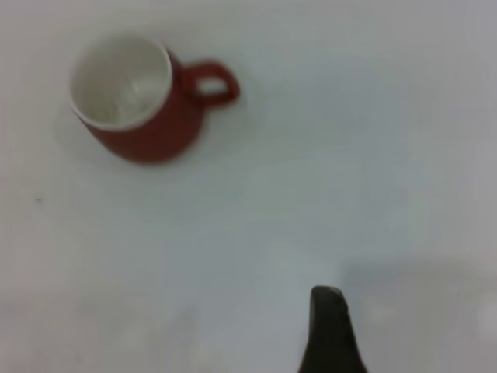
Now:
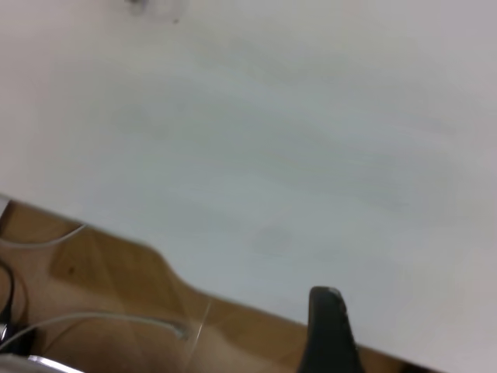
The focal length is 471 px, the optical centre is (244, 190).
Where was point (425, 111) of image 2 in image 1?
[393, 198]
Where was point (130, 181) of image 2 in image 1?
out of view
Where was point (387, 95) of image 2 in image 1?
[339, 195]
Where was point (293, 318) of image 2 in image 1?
out of view
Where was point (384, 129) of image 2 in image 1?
[351, 242]
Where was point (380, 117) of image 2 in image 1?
[342, 228]
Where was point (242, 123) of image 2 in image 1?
[180, 299]
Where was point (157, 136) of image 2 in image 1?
[85, 358]
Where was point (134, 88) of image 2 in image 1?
[37, 303]
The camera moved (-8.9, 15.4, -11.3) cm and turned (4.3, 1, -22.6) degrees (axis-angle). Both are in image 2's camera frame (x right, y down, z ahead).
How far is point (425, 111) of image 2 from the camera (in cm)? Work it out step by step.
Same point in image 1: (393, 198)
Lens distortion: small
With the camera's turn undone = (393, 198) rotated by (-4.3, -1, 22.6) degrees = (364, 288)
Shift in y = 288 − 111 = 177 px
Pixels from centre = 288 − 190 = 98 px
Depth = (focal length × move down − pixels from centre × move ahead) / shift = (471 × 15.4 − 98 × (-11.3)) / 177 = (7253.4 − (-1107.4)) / 177 = 8360.8 / 177 = 47.2 cm
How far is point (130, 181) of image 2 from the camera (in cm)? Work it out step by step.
Same point in image 1: out of view, so can't triangulate
Depth ≈ 46.0 cm
